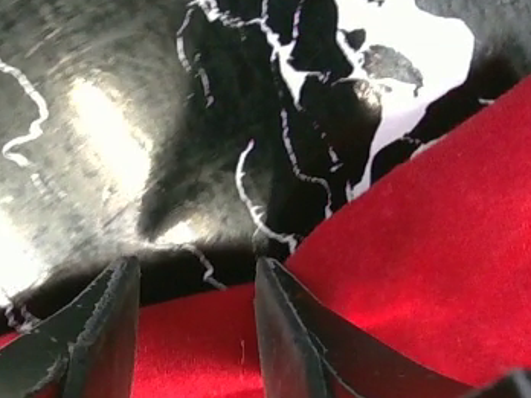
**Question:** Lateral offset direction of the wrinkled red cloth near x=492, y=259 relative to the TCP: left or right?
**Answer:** Easy: right.

